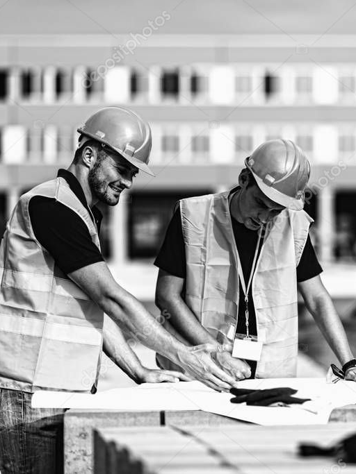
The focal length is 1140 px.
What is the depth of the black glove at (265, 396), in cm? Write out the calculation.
Opposite edges: (230, 399), (310, 399)
Actual size ≈ 25.8 cm
Size in pixels = 310 − 230 = 80 px
Depth = focal length × actual size / size in pixels = 1140 × 25.8 / 80 = 367.6 cm
